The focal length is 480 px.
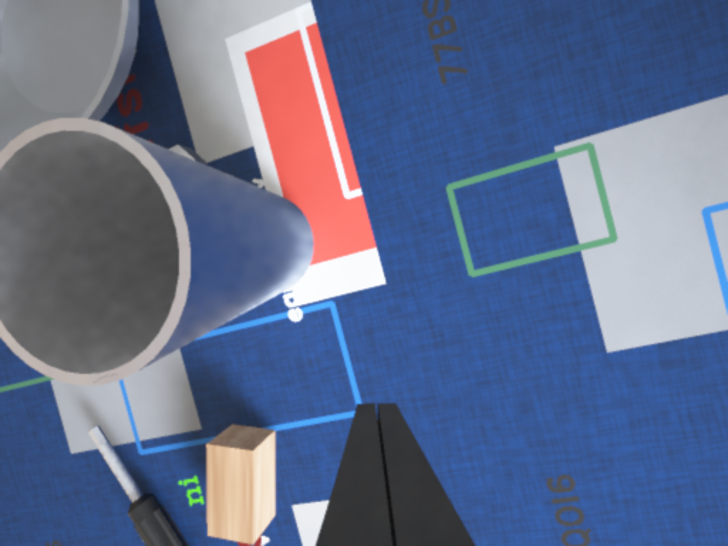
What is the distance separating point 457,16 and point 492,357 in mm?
141

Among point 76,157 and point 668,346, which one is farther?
point 668,346

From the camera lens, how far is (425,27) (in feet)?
0.646

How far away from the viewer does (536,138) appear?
0.190 metres

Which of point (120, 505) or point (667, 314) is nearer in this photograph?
point (667, 314)

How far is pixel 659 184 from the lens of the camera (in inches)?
7.11

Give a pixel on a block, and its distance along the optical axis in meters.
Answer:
(241,482), 0.210 meters

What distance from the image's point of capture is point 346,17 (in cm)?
20.5

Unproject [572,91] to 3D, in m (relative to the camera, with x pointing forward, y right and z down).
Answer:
(0.185, 0.081, -0.070)

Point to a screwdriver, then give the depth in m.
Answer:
(144, 504), 0.238 m

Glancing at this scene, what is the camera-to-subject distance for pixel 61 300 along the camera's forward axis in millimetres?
143

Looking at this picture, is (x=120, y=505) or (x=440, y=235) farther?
(x=120, y=505)

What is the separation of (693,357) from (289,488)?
18.3 cm

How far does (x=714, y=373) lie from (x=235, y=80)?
0.233m

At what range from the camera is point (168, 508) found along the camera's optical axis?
0.815ft

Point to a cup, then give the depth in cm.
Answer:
(124, 249), 16.9 cm

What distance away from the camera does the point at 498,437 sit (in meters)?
0.203

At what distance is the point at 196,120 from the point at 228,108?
0.67 inches

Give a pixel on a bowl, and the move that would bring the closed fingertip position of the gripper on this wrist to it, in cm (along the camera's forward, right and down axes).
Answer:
[63, 60], offset (7.9, -15.3, -15.0)

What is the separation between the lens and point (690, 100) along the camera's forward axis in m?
0.176

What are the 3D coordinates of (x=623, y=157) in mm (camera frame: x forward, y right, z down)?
(183, 99, -44)
